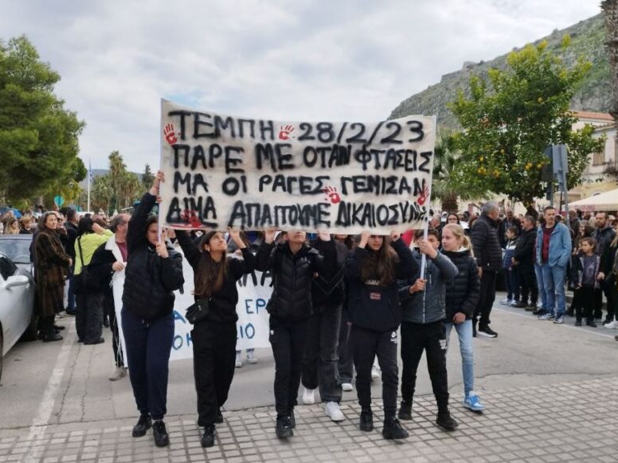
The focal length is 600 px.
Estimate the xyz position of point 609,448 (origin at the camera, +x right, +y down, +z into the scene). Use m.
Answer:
(2.37, 1.72, 4.72)

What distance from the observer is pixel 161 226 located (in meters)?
4.68

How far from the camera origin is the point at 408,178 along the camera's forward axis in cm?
510

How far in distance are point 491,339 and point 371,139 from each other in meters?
5.02

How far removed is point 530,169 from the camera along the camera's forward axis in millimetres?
20140

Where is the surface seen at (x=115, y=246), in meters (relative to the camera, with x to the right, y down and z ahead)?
(-2.23, 0.18, 6.83)

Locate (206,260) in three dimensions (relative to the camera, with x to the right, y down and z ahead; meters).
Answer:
(-0.84, 0.24, 4.87)

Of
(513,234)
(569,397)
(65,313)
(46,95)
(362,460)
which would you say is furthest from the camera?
(46,95)

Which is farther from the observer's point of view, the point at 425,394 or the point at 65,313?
the point at 65,313

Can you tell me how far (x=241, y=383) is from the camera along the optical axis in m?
6.48

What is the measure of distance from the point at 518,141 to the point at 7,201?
107ft

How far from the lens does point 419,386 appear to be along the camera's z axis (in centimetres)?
638

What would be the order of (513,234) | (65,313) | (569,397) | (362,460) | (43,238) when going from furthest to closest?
1. (513,234)
2. (65,313)
3. (43,238)
4. (569,397)
5. (362,460)

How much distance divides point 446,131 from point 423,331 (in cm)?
3468

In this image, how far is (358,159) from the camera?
509 cm

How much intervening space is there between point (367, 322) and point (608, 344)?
216 inches

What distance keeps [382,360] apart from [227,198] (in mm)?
1854

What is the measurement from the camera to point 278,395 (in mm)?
4913

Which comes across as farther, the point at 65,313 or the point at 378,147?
the point at 65,313

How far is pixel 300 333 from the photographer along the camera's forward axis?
16.5 ft

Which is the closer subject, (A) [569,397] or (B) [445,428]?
(B) [445,428]

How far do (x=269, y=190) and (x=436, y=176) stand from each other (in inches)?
1284

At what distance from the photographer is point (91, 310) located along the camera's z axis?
8.63 m
